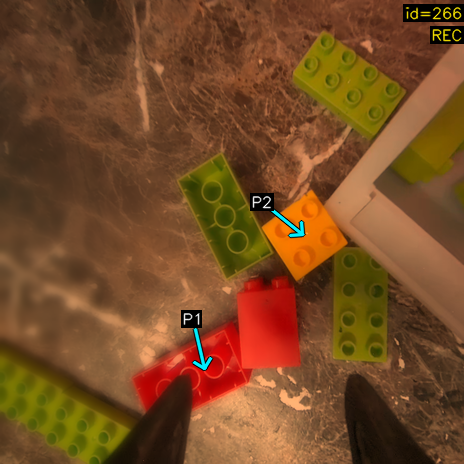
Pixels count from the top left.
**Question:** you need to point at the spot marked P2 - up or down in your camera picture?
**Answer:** up

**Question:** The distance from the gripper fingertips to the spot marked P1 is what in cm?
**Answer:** about 7.1 cm

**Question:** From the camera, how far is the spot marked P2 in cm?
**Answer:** about 13.1 cm

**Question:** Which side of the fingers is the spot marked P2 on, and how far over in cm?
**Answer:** right: 2.0 cm

